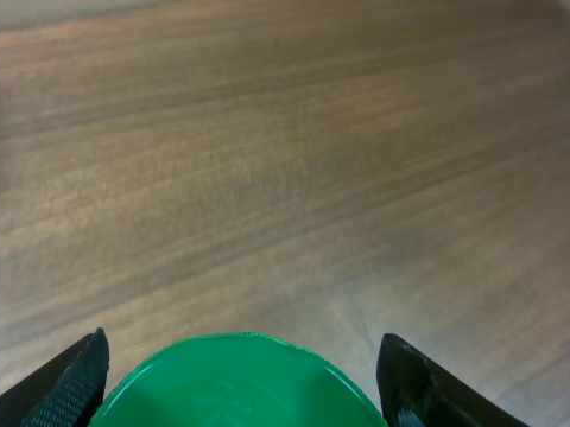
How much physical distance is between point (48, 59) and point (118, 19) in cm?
7.2

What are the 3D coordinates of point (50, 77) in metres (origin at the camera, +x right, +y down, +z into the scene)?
(-0.175, -0.101, 0.268)

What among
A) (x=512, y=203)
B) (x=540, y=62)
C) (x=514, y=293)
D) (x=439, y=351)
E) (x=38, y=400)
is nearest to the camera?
(x=38, y=400)

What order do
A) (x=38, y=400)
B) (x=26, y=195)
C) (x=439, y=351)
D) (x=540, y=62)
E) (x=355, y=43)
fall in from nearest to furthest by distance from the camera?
(x=38, y=400) → (x=26, y=195) → (x=439, y=351) → (x=355, y=43) → (x=540, y=62)

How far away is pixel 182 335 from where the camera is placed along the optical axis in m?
0.217

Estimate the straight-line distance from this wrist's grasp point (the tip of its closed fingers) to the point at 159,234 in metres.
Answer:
0.163

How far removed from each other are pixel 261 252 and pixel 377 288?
0.082m

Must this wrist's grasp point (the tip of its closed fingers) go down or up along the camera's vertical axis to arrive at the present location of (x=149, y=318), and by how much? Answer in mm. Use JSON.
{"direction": "down", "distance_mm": 26}

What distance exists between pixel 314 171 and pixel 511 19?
0.368m

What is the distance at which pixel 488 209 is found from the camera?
1.085ft

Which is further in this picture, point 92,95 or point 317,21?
point 317,21

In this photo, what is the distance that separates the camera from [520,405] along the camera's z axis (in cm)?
25.9

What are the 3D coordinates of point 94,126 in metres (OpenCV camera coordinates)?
(-0.136, -0.062, 0.261)

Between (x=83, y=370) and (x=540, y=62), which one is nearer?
(x=83, y=370)

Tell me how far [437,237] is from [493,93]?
19.8 centimetres

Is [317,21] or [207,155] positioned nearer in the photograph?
[207,155]

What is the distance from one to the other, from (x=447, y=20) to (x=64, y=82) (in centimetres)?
40.4

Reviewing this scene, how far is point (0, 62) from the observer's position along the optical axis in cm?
26.2

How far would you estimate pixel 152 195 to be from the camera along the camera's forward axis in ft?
0.821

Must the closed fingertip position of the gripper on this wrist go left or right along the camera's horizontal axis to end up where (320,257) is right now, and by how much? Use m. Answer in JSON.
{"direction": "right", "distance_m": 0.033}

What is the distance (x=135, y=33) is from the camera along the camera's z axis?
0.311m

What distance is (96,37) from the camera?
0.974 ft

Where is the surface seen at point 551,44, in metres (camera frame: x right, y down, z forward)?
(0.310, -0.199, 0.483)

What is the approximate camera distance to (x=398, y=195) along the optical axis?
1.018 ft

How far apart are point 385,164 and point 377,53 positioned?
133 millimetres

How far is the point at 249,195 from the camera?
10.71 inches

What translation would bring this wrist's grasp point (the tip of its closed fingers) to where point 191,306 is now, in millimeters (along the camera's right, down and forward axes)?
(-46, 21, 131)
